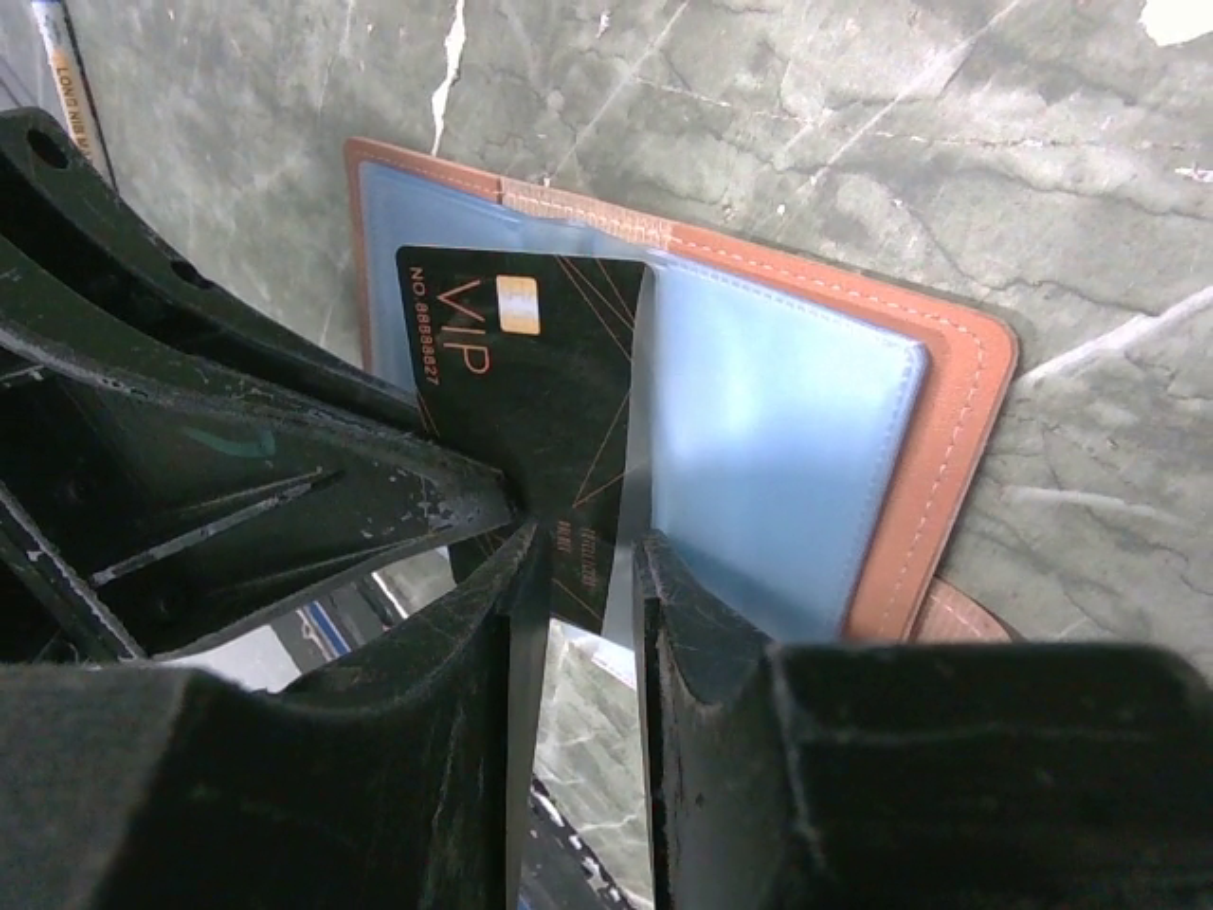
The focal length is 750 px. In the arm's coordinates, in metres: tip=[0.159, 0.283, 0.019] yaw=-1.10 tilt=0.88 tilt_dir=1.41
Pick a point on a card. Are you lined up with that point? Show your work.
Card: pixel (520, 336)
Going straight down, the gripper lands at: (623, 524)
Error right in the picture ~ -0.019 m
Error up in the picture ~ 0.038 m
Picture right, in the arm's axes = (cos(yaw), sin(yaw)) = (cos(-1.10), sin(-1.10)) = (0.454, -0.891)
Picture up, in the arm's axes = (-sin(yaw), cos(yaw)) = (0.891, 0.454)
Move = error right * picture right + error up * picture up = -0.019 * (0.454, -0.891) + 0.038 * (0.891, 0.454) = (0.025, 0.034) m
Target = tip + move = (0.159, 0.283) + (0.025, 0.034) = (0.184, 0.317) m
Length of the move = sqrt(0.025**2 + 0.034**2) = 0.042 m
Lined up (within 0.02 m)? 0.042 >= 0.02, so no
